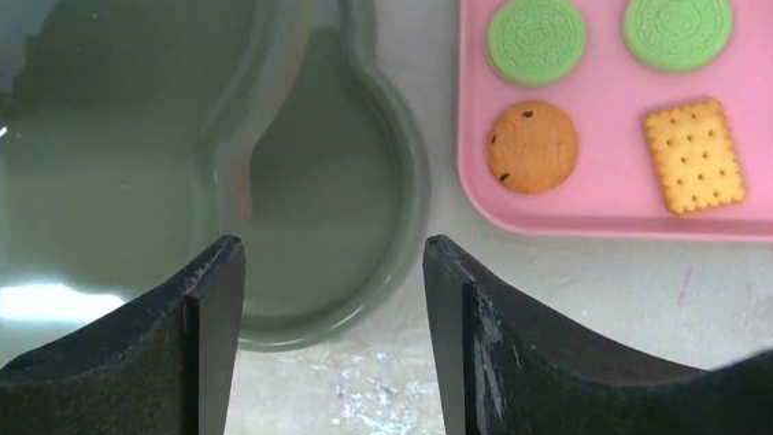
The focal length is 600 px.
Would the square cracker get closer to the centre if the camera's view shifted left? no
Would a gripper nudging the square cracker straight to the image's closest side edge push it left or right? right
